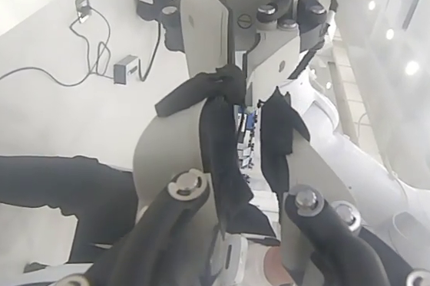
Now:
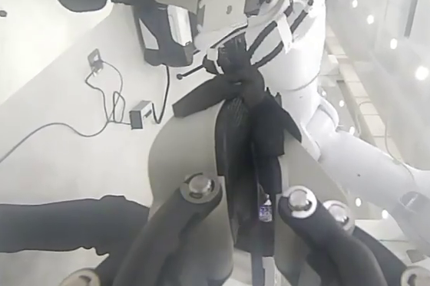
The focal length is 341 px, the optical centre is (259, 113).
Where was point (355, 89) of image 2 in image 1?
[344, 73]
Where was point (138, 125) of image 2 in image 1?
[122, 80]
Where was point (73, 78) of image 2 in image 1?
[56, 22]
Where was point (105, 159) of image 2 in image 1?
[82, 112]
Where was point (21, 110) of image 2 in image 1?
out of view
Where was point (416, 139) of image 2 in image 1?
[394, 132]
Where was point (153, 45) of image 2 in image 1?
out of view
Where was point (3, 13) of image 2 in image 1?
out of view
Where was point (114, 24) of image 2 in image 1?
out of view
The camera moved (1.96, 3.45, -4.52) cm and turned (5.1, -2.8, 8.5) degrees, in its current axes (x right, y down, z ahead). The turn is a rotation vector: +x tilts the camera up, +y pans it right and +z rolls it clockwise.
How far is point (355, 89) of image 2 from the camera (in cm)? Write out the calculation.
Match in image 1: (344, 73)
Lens distortion: small
With the camera's turn undone = (344, 73) rotated by (-5.1, 2.8, -8.5) degrees = (356, 90)
Disparity in x = 356 - 355 = 1 px, too small to triangulate
Depth by eye ~ 601.4 cm
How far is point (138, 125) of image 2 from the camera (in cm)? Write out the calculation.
Match in image 1: (122, 80)
Lens distortion: small
With the camera's turn undone = (122, 80) rotated by (-5.1, 2.8, -8.5) degrees = (140, 130)
Disparity in y = 130 - 125 = 5 px, too small to triangulate
Depth by eye ~ 223.1 cm
